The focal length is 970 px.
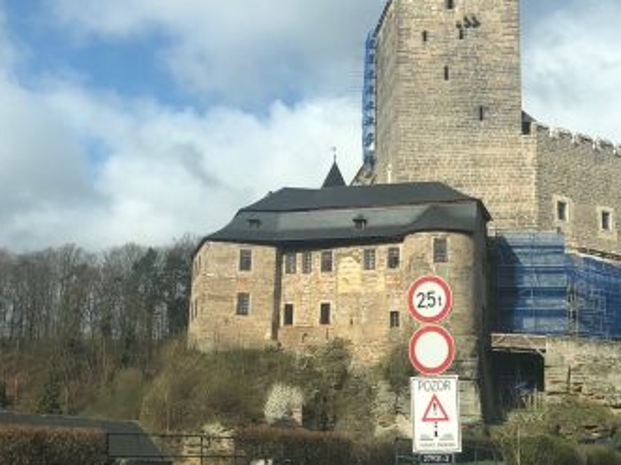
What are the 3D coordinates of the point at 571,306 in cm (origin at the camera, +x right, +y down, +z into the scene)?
(1414, 401, 5240)

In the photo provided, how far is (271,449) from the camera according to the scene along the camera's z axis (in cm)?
2592

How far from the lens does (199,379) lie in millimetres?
44993

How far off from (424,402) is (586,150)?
169ft

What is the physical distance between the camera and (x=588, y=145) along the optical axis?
59822 mm

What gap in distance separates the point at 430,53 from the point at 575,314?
57.3 ft

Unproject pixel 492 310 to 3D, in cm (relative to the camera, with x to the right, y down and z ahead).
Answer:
(1007, 430, 5350)

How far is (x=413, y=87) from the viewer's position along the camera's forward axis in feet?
188

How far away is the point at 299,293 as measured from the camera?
2035 inches

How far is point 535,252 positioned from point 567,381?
28.1 feet

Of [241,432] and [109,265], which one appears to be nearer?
[241,432]

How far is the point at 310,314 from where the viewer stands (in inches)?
2021

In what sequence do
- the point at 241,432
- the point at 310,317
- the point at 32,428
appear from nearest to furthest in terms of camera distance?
the point at 32,428 < the point at 241,432 < the point at 310,317

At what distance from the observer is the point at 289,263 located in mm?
52302

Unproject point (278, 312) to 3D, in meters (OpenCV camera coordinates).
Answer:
(-1.70, 4.25, 51.73)

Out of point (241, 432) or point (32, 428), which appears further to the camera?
point (241, 432)

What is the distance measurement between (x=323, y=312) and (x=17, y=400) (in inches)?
839

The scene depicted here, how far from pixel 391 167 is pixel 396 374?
16.5 meters

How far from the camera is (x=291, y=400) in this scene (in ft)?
148

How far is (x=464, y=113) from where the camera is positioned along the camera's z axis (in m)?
56.7

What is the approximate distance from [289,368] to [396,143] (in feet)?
55.2

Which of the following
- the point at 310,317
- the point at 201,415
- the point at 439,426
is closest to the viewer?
the point at 439,426
